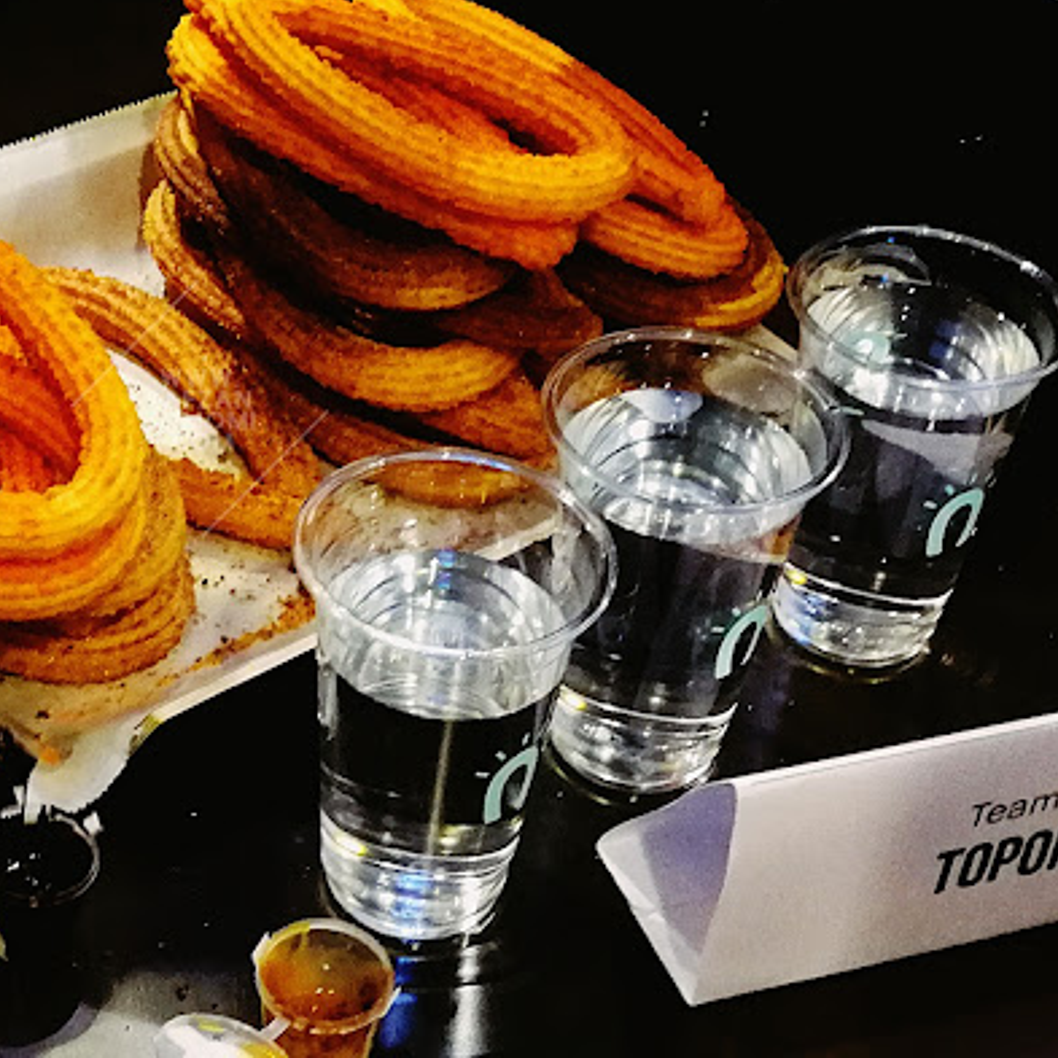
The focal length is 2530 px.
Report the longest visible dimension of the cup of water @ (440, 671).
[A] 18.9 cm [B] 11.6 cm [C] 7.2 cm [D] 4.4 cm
B

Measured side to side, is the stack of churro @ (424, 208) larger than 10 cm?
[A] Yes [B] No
A

